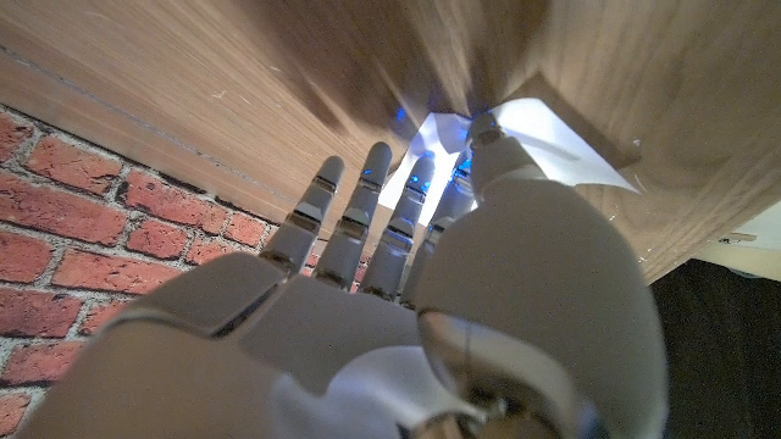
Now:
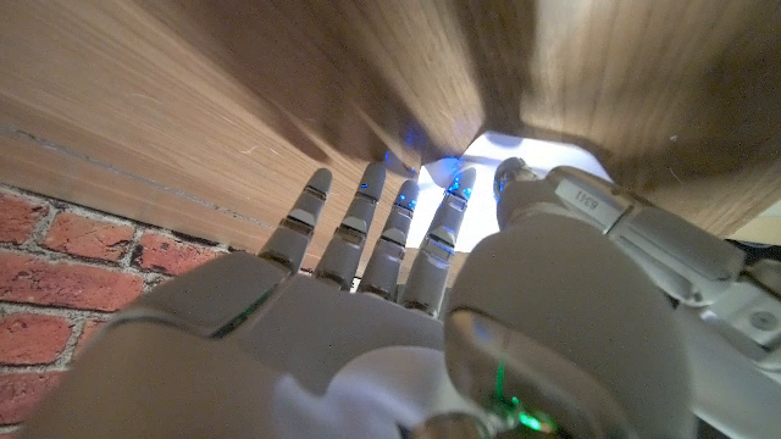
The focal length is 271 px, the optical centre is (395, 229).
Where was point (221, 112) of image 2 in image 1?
[185, 48]
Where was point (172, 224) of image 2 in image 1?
[160, 166]
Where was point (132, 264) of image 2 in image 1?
[117, 199]
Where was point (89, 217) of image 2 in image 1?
[75, 146]
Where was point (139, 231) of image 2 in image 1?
[126, 167]
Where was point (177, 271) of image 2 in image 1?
[161, 213]
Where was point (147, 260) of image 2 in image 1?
[131, 197]
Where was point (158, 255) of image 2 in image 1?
[143, 194]
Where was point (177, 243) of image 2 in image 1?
[164, 185]
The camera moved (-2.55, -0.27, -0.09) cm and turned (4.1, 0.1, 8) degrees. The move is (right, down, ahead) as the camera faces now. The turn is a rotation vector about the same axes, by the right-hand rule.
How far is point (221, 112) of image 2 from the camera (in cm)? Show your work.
Same point in image 1: (185, 48)
Lens distortion: small, but non-square pixels can throw off triangulation
Estimated depth ≈ 14.7 cm
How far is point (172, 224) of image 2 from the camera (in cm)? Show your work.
Same point in image 1: (160, 166)
Lens distortion: small
Corrected for the turn = (160, 166) rotated by (-4.1, -0.1, -8) degrees = (156, 219)
Disparity in x = 156 − 172 = -16 px
Pixels from centre = 156 − 395 = -239 px
Depth = (focal length × move right − pixels from centre × move ahead) ÷ disparity = (271 × (-2.55) − (-239) × (-0.09)) ÷ (-16) = (-691.05 − 21.51) ÷ (-16) = -712.56 ÷ (-16) = 44.5 cm
